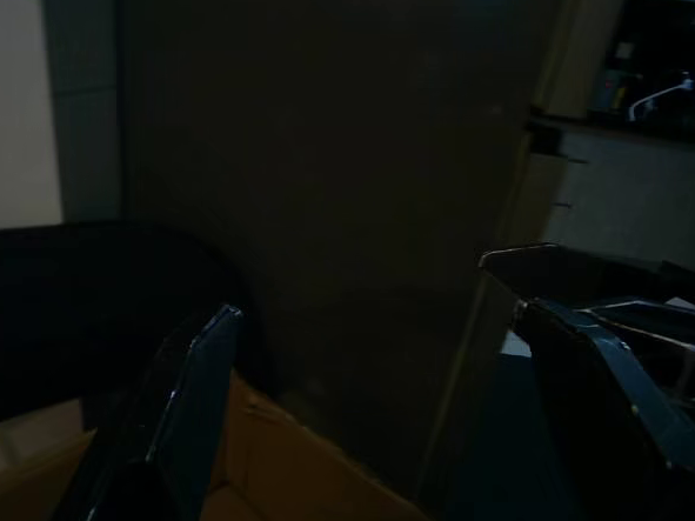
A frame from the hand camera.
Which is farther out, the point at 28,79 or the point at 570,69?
Depth comparison of the point at 28,79 and the point at 570,69: the farther is the point at 570,69.
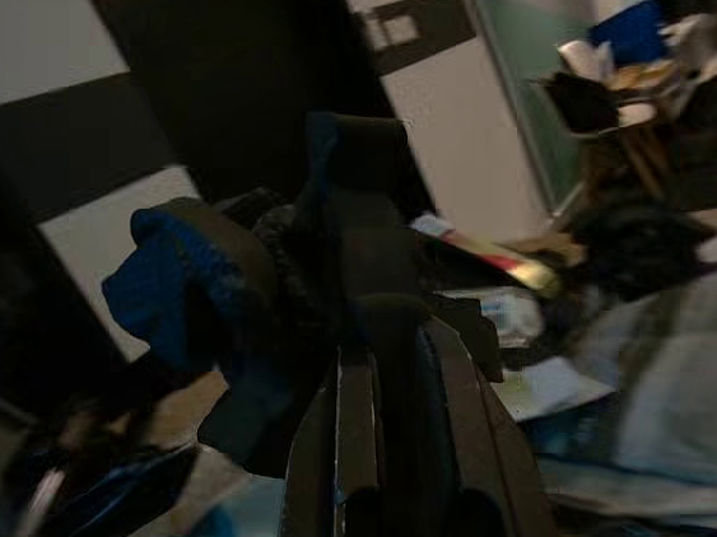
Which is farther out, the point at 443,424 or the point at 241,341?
Depth comparison of the point at 443,424 and the point at 241,341: the farther is the point at 241,341.
